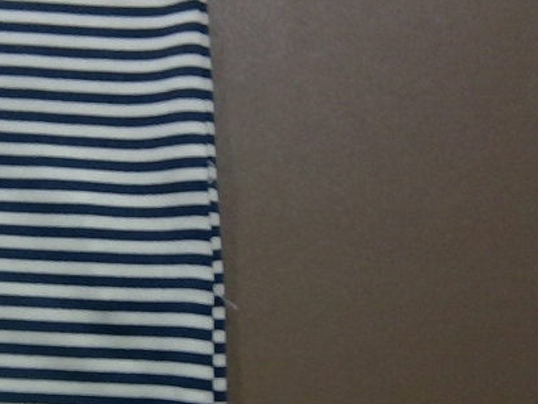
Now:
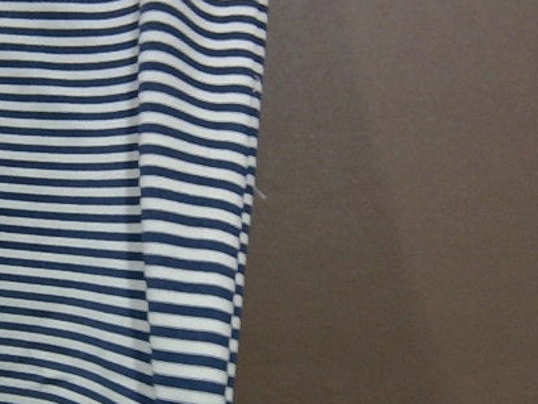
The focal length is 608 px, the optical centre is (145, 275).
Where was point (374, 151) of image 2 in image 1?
[255, 287]
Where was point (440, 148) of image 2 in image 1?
[337, 282]
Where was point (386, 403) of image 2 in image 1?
out of view
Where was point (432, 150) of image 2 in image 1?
[327, 285]
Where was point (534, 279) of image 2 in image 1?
out of view
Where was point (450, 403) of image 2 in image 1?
out of view
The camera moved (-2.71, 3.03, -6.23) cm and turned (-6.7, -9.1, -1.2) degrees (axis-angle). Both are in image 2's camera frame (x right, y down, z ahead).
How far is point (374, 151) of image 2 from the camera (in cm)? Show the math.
Match in image 1: (255, 287)
Lens distortion: small
Without the rotation = (255, 287) rotated by (6.7, 9.1, 1.2) degrees = (360, 218)
Disparity in y = 218 - 151 = 67 px
Pixels from centre = 218 - 275 = -57 px
Depth = (focal length * move down - pixels from centre * move ahead) / disparity = (608 * 3.03 - (-57) * (-6.23)) / 67 = (1842.24 - 355.11) / 67 = 1487.13 / 67 = 22.2 cm
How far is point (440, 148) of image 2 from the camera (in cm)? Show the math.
Match in image 1: (337, 282)
Lens distortion: small
Without the rotation = (337, 282) rotated by (6.7, 9.1, 1.2) degrees = (452, 214)
Disparity in y = 214 - 148 = 66 px
Pixels from centre = 214 - 275 = -61 px
Depth = (focal length * move down - pixels from centre * move ahead) / disparity = (608 * 3.03 - (-61) * (-6.23)) / 66 = (1842.24 - 380.03) / 66 = 1462.21 / 66 = 22.2 cm
